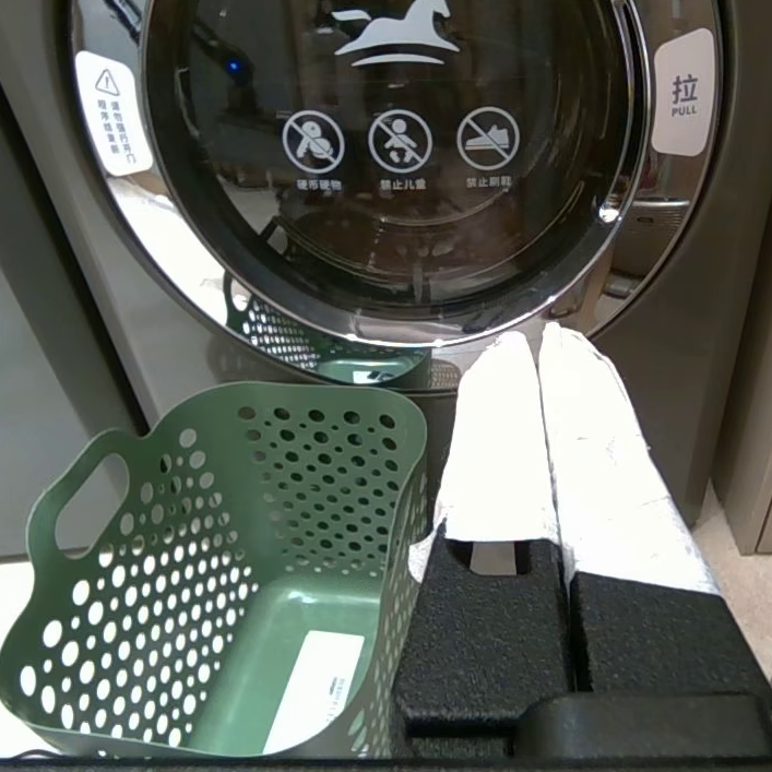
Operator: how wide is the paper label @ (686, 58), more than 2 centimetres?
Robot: Yep
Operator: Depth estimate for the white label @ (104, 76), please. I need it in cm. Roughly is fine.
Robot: 57
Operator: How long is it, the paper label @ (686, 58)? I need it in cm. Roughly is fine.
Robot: 9
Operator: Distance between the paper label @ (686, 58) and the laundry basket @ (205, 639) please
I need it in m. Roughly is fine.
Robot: 0.74
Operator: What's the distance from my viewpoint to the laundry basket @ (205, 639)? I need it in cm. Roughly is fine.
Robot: 78
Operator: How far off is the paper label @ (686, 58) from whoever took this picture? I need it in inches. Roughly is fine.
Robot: 22
